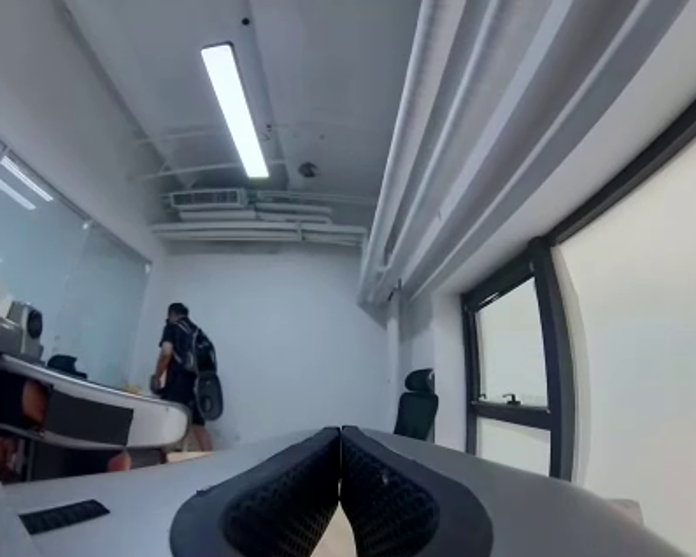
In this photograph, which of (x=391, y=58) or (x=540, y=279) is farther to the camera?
(x=391, y=58)

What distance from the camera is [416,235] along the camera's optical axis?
161.5 centimetres

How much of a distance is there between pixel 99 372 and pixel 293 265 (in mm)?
2548

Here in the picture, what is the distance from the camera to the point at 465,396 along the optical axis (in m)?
1.747

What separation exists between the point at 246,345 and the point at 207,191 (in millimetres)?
1777

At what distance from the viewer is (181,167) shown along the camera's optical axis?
273.4 centimetres

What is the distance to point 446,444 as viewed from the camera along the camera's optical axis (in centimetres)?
162.8

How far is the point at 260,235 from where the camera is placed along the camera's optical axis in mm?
3008

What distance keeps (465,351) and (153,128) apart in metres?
3.624

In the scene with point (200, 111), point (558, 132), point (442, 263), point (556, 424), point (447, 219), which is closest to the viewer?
point (558, 132)

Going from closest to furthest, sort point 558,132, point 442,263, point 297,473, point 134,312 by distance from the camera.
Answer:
1. point 297,473
2. point 558,132
3. point 442,263
4. point 134,312

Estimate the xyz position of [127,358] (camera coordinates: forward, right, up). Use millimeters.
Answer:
(2498, -2628, -908)

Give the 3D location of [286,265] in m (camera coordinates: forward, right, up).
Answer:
(3.230, -0.756, 0.168)

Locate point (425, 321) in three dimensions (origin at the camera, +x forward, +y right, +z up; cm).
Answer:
(217.2, 65.1, -35.6)

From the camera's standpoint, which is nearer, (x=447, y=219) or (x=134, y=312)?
(x=447, y=219)

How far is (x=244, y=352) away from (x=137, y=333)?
58.14 inches

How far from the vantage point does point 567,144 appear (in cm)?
70.7

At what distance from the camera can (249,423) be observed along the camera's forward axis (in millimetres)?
2529

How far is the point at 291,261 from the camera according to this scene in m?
3.249

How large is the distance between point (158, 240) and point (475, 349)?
385.8 centimetres

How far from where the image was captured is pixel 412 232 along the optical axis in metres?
1.581

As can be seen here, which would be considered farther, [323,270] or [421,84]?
[323,270]

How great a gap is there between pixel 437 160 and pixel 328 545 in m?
1.325
